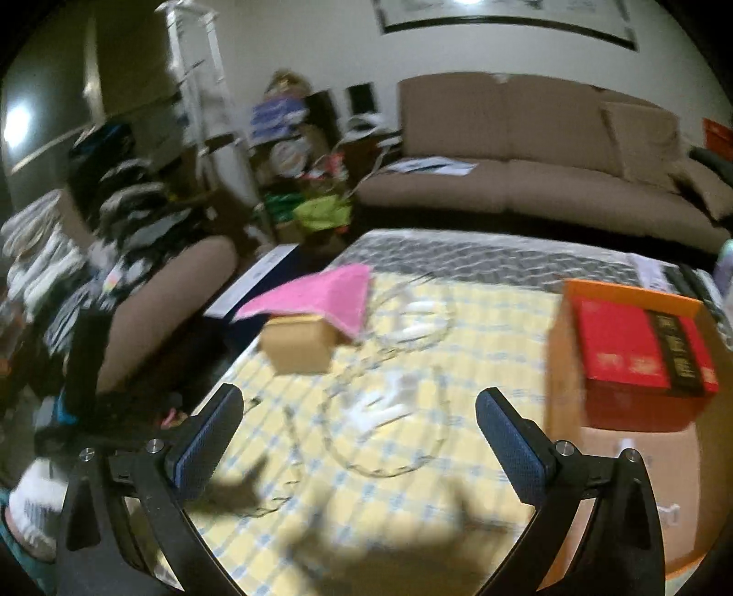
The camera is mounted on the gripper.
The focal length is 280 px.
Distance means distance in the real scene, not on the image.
<question>Can you estimate how far the spot at (415, 532) is from the spot at (511, 105)?</question>
<answer>168.2 cm</answer>
<question>Would you say the spot at (297, 126) is behind the spot at (465, 441), depth-wise, from the camera's view? Write 1 for yes and 0 for no.</question>
<answer>1</answer>
<question>please estimate depth for the spot at (511, 105)</question>
<answer>104.8 cm</answer>
<question>Please verify whether the lens is less than 7 cm from the spot at (415, 532). Write 1 for yes and 0 for no.</question>
<answer>0</answer>
<question>what is distance of the spot at (247, 205) to the camera</question>
<answer>143.6 cm</answer>
<question>From this vantage point, how far off is the spot at (197, 491)?</question>
<answer>6.2 cm</answer>
<question>How far does the camera sit from the spot at (552, 280)?</question>
<answer>38.6 cm</answer>
